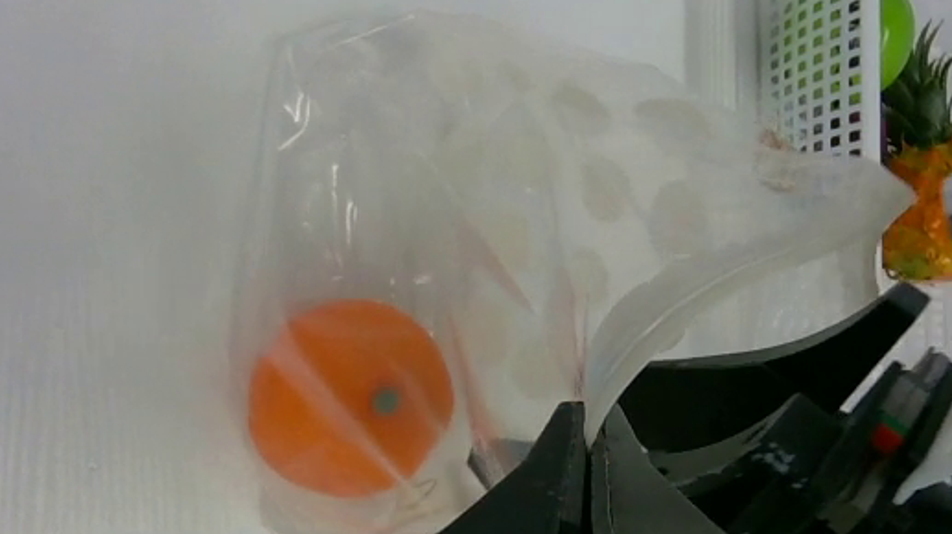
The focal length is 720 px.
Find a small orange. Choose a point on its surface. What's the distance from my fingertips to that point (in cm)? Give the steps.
Where the fingertips would meet: at (588, 421), depth ≈ 14.9 cm
Small orange: at (350, 402), depth ≈ 29.6 cm
Ahead = object depth - fingertip depth = 29.6 - 14.9 = 14.7 cm
Right of the fingertips ≈ -9.7 cm
Down from the fingertips ≈ 1.1 cm
Total distance = sqrt(ahead^2 + right^2 + down^2) = sqrt(14.7^2 + (-9.7)^2 + 1.1^2) = 17.6 cm
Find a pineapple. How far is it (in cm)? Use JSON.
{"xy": [928, 151], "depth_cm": 50.4}
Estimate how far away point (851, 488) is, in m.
0.15
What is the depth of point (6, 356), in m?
0.23
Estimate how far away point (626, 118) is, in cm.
40.8
